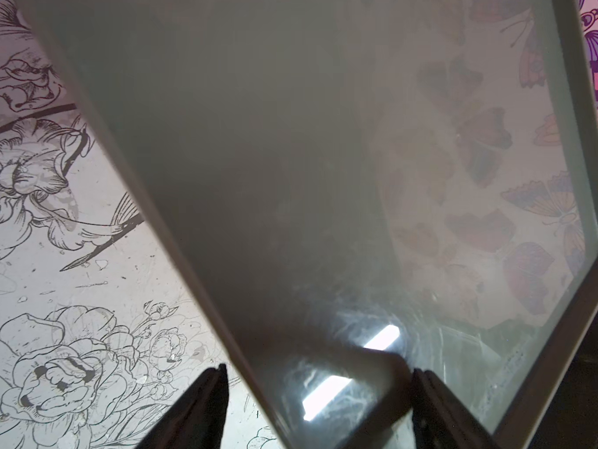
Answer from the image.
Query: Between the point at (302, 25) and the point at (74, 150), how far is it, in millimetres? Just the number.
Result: 219
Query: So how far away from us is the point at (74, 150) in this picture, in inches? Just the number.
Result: 8.8
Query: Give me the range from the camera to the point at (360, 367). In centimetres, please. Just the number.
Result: 9.7
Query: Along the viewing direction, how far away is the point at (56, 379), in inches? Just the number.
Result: 8.7
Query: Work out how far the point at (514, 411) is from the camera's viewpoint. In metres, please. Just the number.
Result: 0.121
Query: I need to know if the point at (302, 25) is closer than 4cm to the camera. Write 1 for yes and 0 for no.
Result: 0
